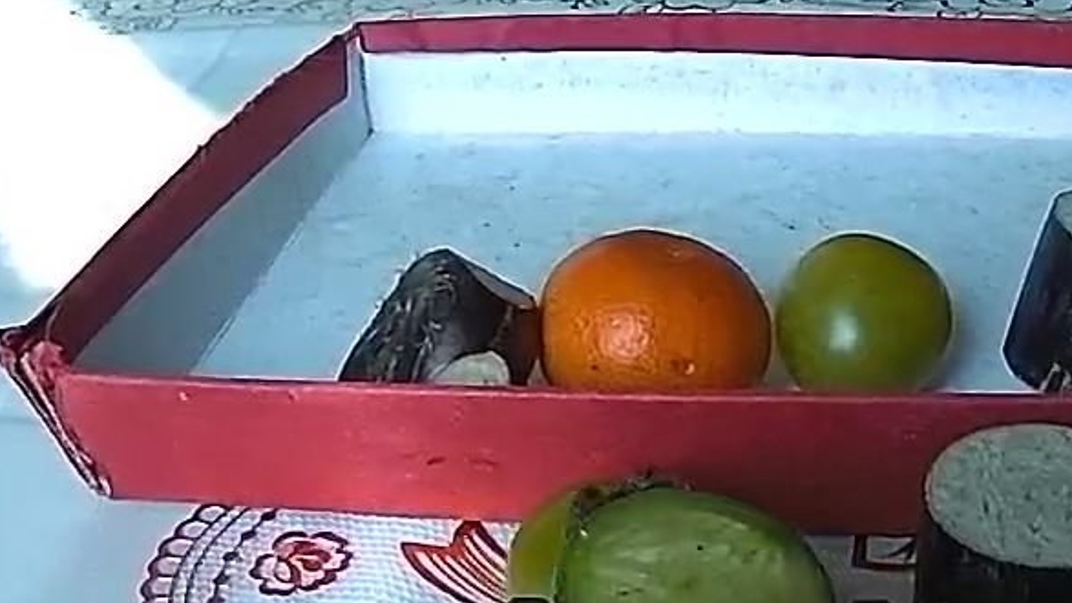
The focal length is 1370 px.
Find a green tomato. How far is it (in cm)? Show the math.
Pixel: (859, 320)
Endpoints: (777, 312), (950, 312)
Size in the image = 950 − 777 = 173 px
True size ≈ 3.3 cm
Depth = focal length × true size / size in the image = 1370 × 3.3 / 173 = 26.1 cm
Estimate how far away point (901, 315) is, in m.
0.25
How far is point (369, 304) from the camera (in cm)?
31.0
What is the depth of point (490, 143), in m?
0.39
